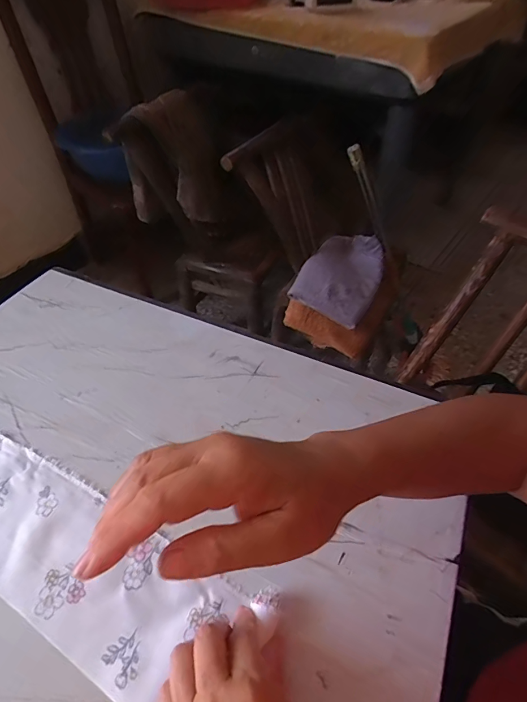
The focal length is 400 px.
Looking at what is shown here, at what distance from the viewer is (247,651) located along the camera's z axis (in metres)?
0.255

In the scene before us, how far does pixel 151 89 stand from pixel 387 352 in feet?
3.854

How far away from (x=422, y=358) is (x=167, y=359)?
1.600 ft

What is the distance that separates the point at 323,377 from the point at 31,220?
1472 mm

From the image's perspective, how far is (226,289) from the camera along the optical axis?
1.140 metres

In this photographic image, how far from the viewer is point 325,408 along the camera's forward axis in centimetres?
44.2

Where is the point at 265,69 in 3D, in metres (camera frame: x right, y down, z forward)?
(0.005, -0.746, 1.073)

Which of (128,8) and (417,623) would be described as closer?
(417,623)

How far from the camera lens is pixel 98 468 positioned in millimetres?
397

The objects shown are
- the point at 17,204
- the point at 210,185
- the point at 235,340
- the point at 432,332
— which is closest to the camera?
the point at 235,340

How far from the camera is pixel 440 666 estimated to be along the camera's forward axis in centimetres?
29.4

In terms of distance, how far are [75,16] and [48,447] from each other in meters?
1.429

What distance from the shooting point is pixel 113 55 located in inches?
52.48

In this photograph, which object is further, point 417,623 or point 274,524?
point 417,623

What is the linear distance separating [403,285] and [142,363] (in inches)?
46.05

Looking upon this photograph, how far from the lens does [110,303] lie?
556 millimetres

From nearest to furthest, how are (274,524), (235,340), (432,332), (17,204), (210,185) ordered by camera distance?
(274,524) < (235,340) < (432,332) < (210,185) < (17,204)

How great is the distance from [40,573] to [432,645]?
1.026 ft

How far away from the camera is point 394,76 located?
870 mm

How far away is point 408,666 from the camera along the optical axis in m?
0.295

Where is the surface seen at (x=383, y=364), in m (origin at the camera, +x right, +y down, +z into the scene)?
(0.367, 0.041, 1.236)

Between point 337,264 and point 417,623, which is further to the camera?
point 337,264

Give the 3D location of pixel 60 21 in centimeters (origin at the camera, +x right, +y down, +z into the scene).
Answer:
(-60.1, -97.4, 119.6)
